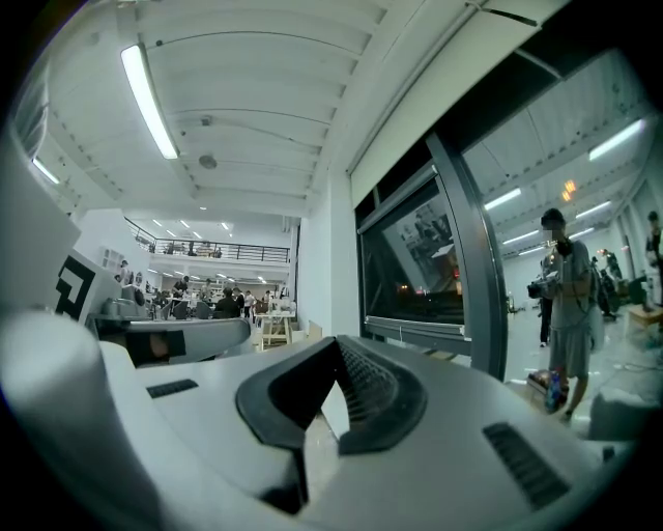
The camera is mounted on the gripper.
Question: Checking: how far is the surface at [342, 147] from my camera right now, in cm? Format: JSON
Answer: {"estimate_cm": 126.1}

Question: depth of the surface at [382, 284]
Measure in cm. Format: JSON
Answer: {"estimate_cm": 112.3}

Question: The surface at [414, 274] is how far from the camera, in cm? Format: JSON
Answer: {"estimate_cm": 83.8}

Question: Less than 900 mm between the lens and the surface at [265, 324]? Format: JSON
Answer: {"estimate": false}

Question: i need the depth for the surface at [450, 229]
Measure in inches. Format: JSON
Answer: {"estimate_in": 24.3}

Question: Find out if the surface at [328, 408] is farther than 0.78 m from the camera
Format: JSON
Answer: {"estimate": true}

